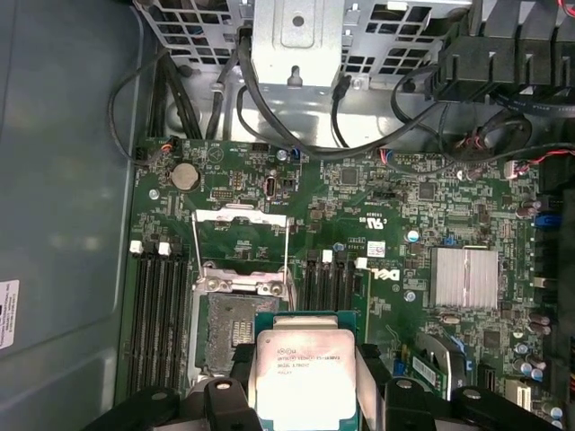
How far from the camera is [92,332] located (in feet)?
0.756

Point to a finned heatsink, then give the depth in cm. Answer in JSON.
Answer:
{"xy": [463, 276], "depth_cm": 25.0}

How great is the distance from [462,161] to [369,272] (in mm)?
105

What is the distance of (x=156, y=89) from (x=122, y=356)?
0.684ft

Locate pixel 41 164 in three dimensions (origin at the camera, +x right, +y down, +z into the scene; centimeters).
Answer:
(-11.8, -2.7, 17.1)

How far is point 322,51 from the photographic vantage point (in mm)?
190

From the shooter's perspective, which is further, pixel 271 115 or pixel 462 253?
pixel 462 253

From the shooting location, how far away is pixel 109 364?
0.255 m

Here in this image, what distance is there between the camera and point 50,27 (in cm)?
16.9

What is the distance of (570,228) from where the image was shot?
22.9 cm

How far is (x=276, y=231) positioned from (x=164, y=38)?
157mm

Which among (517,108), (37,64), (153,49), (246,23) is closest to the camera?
(37,64)

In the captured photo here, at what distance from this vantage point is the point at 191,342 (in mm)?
259

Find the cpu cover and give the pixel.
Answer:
(241, 213)

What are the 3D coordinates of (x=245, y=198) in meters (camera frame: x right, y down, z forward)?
(-0.030, -0.016, 0.268)

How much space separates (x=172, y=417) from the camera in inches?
3.90

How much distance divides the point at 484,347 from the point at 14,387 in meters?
0.287

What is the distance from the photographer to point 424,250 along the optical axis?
0.263 m

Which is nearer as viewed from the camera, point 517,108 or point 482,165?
point 517,108
